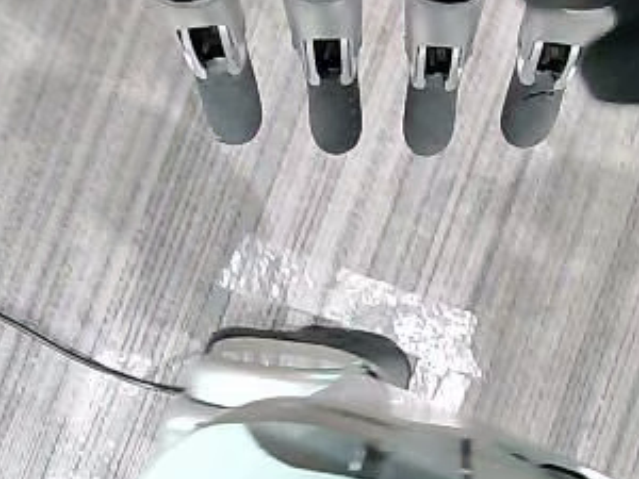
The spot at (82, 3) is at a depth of 61 centimeters.
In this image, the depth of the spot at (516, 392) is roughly 62 centimeters.
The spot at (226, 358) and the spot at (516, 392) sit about 29 centimeters from each other.
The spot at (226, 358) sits 61 centimeters from the camera.
